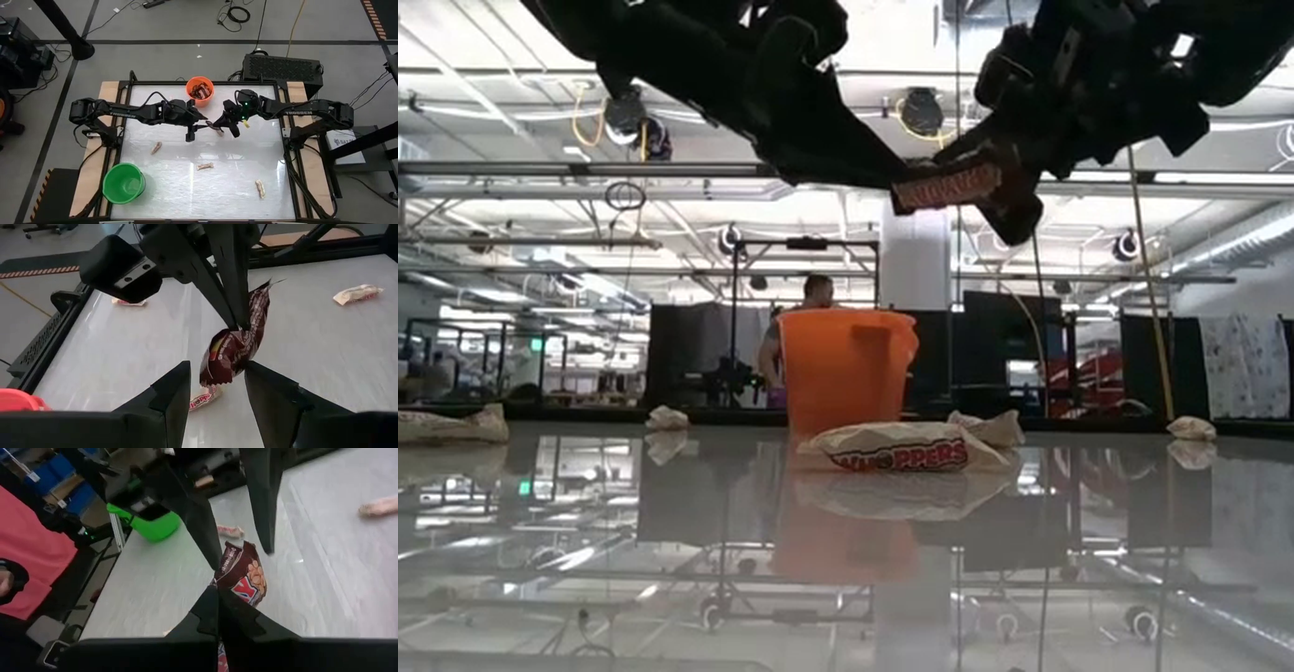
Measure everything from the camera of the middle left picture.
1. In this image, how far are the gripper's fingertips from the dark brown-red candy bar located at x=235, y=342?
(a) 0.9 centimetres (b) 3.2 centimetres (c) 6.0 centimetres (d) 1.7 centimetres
b
